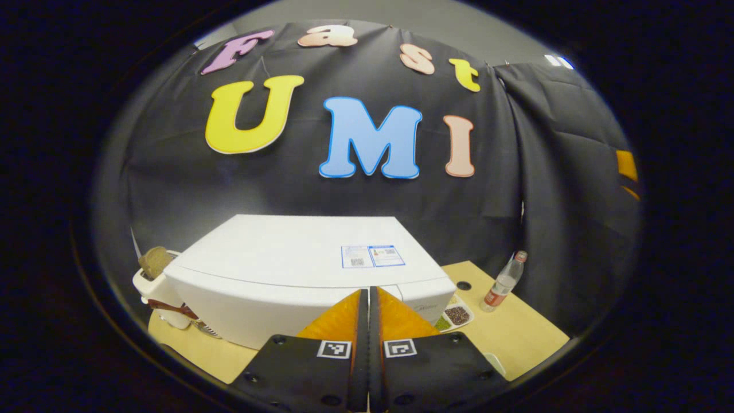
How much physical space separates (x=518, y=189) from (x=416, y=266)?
0.90 meters

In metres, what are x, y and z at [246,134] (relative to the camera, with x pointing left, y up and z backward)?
(0.364, 0.263, -0.424)

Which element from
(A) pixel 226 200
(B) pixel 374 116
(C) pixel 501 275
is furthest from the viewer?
(B) pixel 374 116

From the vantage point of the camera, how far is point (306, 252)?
0.27 meters

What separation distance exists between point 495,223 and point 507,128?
0.58 meters

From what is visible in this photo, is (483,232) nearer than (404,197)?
No

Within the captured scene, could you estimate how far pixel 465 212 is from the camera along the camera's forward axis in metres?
0.73

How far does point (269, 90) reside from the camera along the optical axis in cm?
40.9

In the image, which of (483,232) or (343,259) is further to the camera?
(483,232)

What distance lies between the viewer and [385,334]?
3.17 inches

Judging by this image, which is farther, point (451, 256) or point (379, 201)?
point (451, 256)

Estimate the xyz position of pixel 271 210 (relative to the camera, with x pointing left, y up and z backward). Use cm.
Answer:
(30.7, 0.2, -53.6)

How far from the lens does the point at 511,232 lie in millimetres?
764

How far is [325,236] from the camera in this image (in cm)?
32.8

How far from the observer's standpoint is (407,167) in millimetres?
619

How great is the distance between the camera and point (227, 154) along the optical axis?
42.2 cm

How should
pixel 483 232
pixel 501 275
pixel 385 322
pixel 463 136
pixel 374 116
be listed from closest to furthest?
pixel 385 322
pixel 501 275
pixel 374 116
pixel 463 136
pixel 483 232

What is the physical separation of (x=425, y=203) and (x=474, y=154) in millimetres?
365

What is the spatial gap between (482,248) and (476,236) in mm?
103

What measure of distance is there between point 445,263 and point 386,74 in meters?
0.96

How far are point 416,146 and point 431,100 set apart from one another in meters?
0.26

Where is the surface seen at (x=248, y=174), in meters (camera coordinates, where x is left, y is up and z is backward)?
(0.366, 0.128, -0.474)

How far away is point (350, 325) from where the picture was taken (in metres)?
0.09
